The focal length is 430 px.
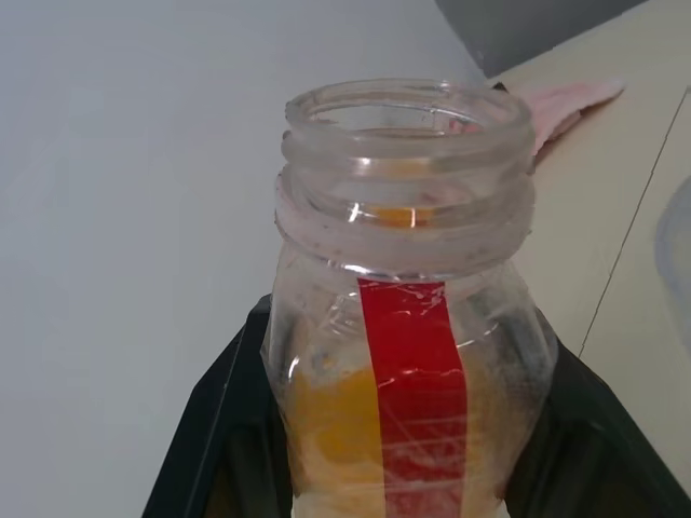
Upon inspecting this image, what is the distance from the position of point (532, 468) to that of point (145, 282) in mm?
491

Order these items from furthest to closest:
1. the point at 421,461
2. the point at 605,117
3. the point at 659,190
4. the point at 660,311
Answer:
the point at 605,117
the point at 659,190
the point at 660,311
the point at 421,461

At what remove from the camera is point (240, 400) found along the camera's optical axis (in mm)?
61

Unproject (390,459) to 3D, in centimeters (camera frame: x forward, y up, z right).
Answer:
(6.0, -2.8, 0.6)

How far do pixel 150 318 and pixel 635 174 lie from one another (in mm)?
500

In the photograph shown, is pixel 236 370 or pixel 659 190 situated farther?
pixel 659 190

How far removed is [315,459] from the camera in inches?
2.49

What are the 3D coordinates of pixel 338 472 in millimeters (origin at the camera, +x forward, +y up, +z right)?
(63, -31, -1)

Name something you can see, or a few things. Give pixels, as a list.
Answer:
- red label strip [416,379]

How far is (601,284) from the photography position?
0.297 m

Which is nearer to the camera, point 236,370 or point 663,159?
point 236,370

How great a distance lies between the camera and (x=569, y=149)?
0.440m

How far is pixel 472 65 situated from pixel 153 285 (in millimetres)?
713

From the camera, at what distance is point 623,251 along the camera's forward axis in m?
0.303

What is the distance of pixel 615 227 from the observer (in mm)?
324

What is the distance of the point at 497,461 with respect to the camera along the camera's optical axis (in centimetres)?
6.3

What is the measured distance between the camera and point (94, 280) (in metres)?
0.456

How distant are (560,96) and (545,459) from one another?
1.783ft
